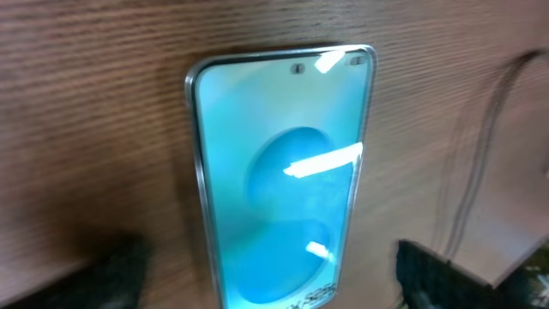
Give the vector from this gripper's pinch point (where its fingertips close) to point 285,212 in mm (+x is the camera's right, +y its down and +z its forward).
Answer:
(5, -9, 23)

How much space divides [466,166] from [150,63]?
23.3cm

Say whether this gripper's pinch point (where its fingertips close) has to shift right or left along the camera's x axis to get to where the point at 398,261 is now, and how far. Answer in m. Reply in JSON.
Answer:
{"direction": "right", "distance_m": 0.042}

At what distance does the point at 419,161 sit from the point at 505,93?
0.095m

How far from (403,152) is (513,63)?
0.357 feet

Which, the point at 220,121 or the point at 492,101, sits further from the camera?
the point at 492,101

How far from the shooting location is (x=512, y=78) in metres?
0.195

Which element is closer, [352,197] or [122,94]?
[122,94]

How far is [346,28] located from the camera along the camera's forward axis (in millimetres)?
104

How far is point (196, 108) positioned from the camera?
82mm

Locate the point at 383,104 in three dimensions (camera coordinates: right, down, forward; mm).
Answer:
(52, -25, 133)

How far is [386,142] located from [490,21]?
0.089 metres

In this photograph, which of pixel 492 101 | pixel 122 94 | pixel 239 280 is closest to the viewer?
pixel 122 94

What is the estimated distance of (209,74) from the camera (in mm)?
78

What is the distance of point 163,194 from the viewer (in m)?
0.093

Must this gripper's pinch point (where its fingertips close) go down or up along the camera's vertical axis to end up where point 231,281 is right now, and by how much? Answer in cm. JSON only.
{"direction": "down", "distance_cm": 2.1}

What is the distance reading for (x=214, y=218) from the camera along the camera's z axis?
0.335 ft

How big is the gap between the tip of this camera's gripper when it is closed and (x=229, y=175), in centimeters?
3.1

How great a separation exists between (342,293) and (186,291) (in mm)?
122

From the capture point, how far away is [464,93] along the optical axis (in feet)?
0.552

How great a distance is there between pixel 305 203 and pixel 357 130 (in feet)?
0.128

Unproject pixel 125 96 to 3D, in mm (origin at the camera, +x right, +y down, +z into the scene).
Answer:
(-41, -16, 75)

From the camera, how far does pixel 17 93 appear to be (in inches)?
2.51

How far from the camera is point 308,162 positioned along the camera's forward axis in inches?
4.45

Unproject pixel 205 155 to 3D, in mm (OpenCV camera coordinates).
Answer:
(-22, 0, 89)

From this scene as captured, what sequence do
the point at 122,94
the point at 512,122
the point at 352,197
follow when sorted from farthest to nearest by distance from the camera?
the point at 512,122 > the point at 352,197 > the point at 122,94

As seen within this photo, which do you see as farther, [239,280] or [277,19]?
[239,280]
